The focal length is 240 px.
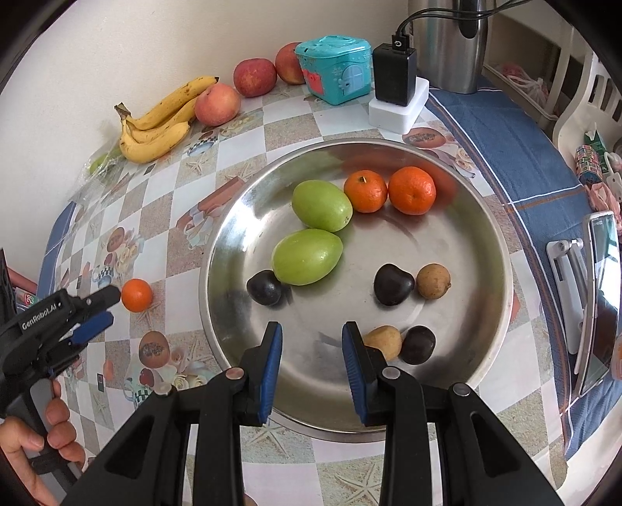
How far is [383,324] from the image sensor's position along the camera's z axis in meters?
0.16

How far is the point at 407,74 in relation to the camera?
159 mm

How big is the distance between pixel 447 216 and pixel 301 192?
123 mm

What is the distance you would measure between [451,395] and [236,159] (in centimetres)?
29.7

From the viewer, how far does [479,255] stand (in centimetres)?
15.0

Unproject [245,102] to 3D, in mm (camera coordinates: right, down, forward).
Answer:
(-107, -271, 316)

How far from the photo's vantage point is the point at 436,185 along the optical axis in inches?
6.78

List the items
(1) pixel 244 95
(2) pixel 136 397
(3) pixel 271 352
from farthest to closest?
1. (1) pixel 244 95
2. (2) pixel 136 397
3. (3) pixel 271 352

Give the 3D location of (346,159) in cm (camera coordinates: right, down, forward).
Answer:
(3.3, -9.7, 19.8)

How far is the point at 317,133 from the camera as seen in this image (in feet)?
0.81

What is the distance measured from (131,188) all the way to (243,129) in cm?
22.0

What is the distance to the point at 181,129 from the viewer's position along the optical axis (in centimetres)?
29.1

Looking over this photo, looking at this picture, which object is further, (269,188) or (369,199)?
(269,188)

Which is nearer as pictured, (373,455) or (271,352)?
(271,352)

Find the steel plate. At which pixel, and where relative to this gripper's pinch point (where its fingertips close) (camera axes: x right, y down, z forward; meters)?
(493,248), offset (0.133, -0.050, 0.007)

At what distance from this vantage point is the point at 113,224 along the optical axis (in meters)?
0.29

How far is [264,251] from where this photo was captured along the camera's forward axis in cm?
20.3

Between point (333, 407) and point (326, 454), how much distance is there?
0.151ft
